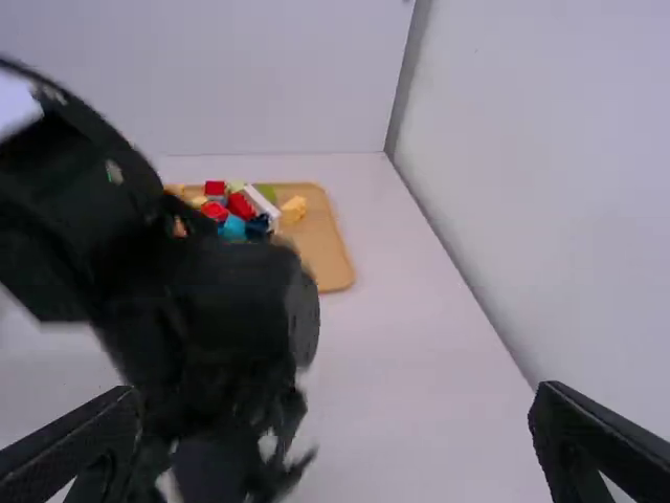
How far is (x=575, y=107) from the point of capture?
46.3cm

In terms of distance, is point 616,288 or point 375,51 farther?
point 375,51

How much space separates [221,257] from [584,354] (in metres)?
0.456

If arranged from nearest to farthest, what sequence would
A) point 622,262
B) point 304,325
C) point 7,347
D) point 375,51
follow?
point 304,325 → point 622,262 → point 7,347 → point 375,51

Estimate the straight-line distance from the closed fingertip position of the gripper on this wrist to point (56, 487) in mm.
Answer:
55

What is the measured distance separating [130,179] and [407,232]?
0.578 meters

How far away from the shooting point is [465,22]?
64.6 cm

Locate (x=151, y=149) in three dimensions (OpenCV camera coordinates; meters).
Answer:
(-0.361, -0.209, 0.797)

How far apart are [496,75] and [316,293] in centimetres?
50.2

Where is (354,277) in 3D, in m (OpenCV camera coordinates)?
(0.027, 0.031, 0.620)

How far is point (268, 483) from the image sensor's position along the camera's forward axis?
234 millimetres

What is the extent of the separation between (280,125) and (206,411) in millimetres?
688

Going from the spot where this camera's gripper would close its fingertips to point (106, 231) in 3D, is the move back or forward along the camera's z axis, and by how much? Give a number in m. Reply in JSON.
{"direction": "forward", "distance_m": 0.083}

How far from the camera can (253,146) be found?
0.845 meters

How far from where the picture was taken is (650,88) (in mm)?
383

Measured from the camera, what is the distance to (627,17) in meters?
0.398

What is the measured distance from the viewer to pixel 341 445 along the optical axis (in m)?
0.439

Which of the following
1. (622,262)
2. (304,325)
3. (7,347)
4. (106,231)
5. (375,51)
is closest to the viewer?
(106,231)

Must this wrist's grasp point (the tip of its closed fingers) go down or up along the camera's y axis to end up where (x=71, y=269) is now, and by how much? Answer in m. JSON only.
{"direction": "up", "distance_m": 0.029}

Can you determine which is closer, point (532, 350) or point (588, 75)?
point (588, 75)

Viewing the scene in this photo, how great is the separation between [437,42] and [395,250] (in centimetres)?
38.5

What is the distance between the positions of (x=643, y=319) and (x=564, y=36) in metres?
0.326

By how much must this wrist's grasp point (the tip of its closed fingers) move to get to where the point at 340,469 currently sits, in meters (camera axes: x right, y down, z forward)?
(0.004, 0.185, 0.326)

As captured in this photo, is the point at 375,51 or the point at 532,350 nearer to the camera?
the point at 532,350

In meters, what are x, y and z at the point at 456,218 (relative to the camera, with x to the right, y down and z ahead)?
(0.209, -0.066, 0.711)

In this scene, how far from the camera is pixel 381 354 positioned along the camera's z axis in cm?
53.2

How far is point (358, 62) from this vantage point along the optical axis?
0.776 metres
